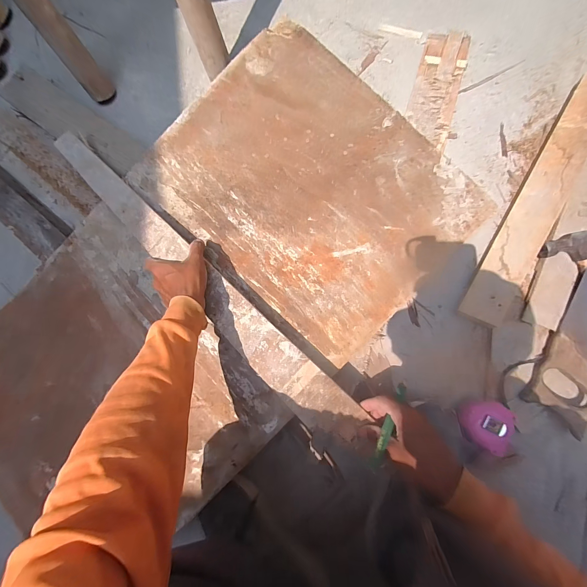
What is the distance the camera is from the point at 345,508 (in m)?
0.498

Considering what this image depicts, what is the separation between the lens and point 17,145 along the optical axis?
64.5 centimetres

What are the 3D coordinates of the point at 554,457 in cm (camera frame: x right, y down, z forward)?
(42.9, 26.9, 44.9)

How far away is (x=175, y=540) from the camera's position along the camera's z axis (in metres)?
0.449

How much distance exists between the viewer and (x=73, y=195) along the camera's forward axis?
0.613 meters

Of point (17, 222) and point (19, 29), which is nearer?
point (17, 222)

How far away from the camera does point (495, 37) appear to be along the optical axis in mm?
520

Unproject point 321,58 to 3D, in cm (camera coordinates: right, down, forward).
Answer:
(5.1, -43.8, 51.0)

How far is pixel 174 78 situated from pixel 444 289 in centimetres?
72.3

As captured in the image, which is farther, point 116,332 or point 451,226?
point 116,332

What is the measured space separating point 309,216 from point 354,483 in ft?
1.590

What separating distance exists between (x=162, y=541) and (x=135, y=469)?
0.218 ft

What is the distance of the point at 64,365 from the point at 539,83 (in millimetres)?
1028

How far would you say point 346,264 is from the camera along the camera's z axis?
0.467 meters

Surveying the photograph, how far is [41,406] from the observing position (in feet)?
1.681

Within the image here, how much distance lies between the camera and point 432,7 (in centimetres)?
54.3

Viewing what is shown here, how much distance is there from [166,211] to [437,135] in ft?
1.724

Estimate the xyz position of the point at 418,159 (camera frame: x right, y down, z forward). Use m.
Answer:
(0.215, -0.229, 0.469)

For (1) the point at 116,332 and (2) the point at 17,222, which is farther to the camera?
(2) the point at 17,222

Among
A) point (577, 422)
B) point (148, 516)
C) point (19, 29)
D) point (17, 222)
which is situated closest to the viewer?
point (148, 516)

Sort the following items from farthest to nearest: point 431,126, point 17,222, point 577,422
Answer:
point 17,222 → point 431,126 → point 577,422

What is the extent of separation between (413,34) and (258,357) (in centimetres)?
68.8

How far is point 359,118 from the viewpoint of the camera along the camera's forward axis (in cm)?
48.7
